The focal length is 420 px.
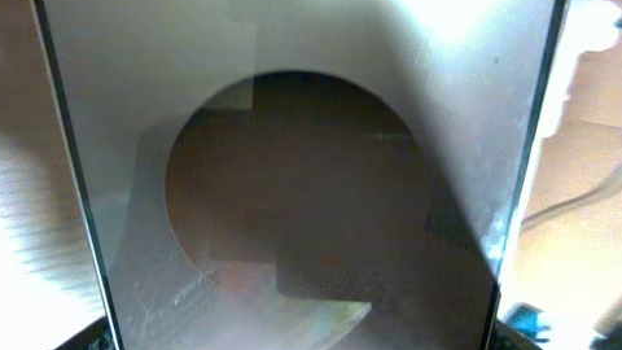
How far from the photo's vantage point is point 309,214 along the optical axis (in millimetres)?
82

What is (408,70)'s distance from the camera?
7.4 cm

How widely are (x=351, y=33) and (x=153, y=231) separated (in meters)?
0.053

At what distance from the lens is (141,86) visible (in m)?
0.075

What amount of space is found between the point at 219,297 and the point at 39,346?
9.9 cm

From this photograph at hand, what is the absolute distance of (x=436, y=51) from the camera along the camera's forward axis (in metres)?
0.073

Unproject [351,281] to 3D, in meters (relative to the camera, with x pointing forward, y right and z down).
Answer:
(0.086, 0.008, 0.022)

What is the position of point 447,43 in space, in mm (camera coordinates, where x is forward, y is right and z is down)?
(73, 23, -22)

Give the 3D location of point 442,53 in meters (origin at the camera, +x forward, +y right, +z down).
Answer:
(0.073, 0.022, -0.021)

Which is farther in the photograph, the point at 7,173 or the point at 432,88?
the point at 7,173

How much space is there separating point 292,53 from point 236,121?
1.5cm

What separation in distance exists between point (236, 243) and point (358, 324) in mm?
32

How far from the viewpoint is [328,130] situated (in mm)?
77

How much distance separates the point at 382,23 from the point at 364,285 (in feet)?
0.165

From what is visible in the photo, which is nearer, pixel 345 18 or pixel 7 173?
pixel 345 18

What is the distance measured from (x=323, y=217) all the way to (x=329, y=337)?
2.8 centimetres

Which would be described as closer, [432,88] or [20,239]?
[432,88]

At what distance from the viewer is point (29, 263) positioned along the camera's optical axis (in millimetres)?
132

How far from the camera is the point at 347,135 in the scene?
77 millimetres

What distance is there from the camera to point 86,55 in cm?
7.3

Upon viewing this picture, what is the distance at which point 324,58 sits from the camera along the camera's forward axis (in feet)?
0.241
